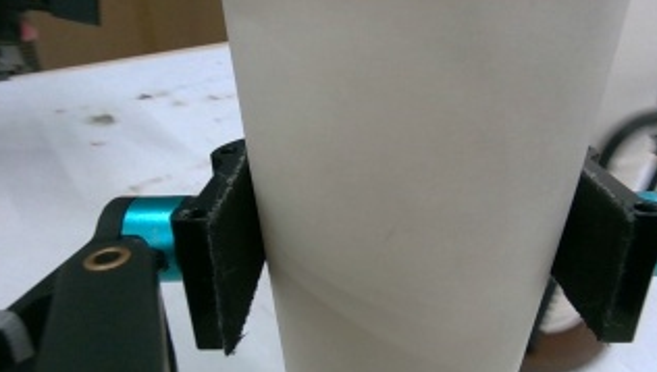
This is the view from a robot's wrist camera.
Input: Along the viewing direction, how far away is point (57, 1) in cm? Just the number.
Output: 34.1
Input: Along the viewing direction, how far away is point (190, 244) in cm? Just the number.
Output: 7.3
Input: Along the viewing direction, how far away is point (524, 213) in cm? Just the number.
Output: 6.7
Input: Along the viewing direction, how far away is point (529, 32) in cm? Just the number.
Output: 5.3
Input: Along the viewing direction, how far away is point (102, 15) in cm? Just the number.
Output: 174.9
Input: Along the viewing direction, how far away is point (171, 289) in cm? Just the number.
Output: 25.3
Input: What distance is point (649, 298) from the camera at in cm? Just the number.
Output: 24.6
